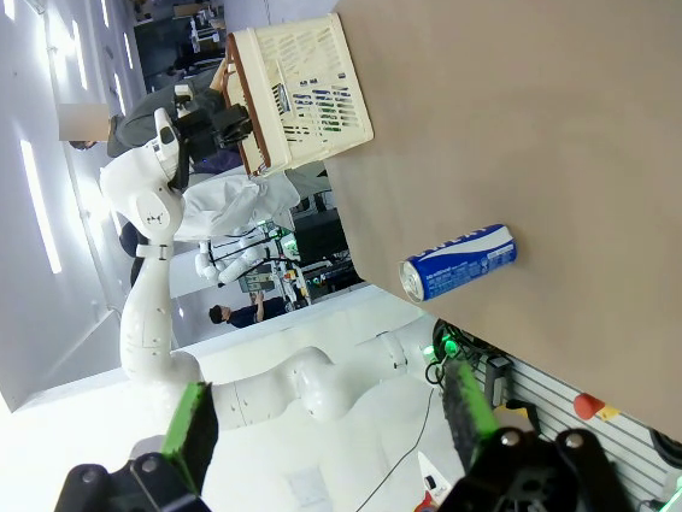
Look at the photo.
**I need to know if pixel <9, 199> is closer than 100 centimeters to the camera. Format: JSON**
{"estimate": false}

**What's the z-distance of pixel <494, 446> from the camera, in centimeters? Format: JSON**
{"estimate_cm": 9.7}

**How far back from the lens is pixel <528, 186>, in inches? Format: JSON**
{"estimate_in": 16.8}

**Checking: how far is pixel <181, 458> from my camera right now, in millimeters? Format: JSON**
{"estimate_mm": 101}

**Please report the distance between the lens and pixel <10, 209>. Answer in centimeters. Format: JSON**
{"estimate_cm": 242.3}

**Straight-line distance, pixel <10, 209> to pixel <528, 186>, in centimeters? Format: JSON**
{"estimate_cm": 324.5}

